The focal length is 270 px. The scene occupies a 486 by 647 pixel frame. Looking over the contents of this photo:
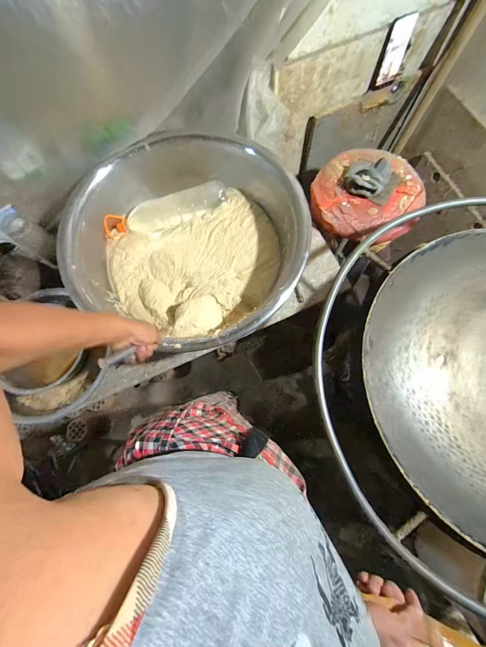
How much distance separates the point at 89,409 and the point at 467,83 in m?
1.894

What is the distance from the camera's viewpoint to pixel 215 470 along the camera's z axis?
23.0cm

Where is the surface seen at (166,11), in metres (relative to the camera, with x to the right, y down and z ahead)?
(-0.148, -0.601, 0.529)

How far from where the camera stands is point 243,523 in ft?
0.626

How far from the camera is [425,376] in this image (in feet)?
1.671

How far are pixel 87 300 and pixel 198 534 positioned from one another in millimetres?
594

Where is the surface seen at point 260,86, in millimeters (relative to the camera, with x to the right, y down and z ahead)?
(46, -623, 717)

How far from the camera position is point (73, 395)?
69.2cm

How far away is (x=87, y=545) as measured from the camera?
0.136 meters

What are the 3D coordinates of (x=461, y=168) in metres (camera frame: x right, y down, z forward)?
(0.751, -0.533, 0.942)

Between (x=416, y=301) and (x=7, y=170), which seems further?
(x=7, y=170)

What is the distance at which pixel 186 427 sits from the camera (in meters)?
0.415

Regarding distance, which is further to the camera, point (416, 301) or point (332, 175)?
point (332, 175)

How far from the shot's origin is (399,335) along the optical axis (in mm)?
541

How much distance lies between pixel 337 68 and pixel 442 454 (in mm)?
1003

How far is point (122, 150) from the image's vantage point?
71.8 centimetres

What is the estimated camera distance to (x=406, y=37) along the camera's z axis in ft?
2.564

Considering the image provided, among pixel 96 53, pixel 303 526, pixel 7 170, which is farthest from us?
pixel 7 170

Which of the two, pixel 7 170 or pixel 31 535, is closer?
pixel 31 535

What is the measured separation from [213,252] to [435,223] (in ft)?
3.012

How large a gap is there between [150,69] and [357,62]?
0.593 meters

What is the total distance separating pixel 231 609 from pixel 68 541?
9.9cm

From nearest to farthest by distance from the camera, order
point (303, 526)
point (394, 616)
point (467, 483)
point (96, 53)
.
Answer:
point (303, 526), point (394, 616), point (467, 483), point (96, 53)
